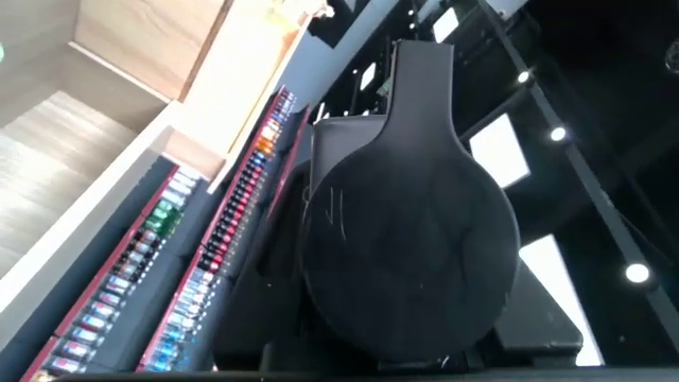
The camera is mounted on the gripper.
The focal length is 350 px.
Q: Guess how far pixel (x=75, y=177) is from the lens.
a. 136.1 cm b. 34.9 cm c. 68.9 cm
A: c. 68.9 cm
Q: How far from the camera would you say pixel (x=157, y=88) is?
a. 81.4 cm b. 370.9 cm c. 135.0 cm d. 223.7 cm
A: a. 81.4 cm
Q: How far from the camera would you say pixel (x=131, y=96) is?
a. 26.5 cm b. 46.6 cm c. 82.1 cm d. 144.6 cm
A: c. 82.1 cm
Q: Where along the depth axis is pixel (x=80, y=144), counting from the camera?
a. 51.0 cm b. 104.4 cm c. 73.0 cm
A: c. 73.0 cm
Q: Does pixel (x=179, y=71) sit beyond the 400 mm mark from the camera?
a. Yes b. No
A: a. Yes
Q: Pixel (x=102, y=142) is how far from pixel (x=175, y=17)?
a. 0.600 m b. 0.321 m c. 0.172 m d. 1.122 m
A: b. 0.321 m
